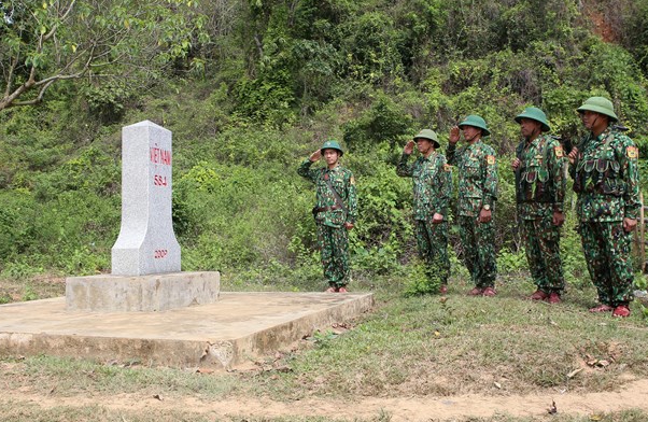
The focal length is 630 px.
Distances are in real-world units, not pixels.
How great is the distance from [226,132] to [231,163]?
1.57 m

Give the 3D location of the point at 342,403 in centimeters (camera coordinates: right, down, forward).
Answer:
(11, 115, 380)

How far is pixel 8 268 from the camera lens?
10.5 m

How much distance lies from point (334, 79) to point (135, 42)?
853 cm

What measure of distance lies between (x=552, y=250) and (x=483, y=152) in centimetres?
135

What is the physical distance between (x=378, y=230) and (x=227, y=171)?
556 centimetres

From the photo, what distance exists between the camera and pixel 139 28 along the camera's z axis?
31.5 ft

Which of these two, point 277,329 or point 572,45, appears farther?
point 572,45

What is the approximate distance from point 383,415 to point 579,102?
13226 mm

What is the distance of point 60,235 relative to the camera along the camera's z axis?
11626 millimetres

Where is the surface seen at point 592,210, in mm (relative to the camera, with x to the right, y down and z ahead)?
(2630, -5, 6203)

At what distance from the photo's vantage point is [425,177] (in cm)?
773

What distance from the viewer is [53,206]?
13.4 metres

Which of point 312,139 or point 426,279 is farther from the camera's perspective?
point 312,139

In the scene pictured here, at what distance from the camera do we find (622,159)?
240 inches

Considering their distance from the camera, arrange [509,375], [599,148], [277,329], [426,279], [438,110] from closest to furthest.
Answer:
[509,375], [277,329], [599,148], [426,279], [438,110]

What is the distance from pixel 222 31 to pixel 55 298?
15625mm

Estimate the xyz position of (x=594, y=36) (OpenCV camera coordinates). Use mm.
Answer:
(7128, -4605, 16671)

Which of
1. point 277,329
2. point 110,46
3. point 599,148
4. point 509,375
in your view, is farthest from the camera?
point 110,46

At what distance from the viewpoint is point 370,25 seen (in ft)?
58.2

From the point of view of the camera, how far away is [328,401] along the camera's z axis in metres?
3.83

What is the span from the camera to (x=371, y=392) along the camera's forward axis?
156 inches

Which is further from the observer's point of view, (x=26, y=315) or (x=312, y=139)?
(x=312, y=139)
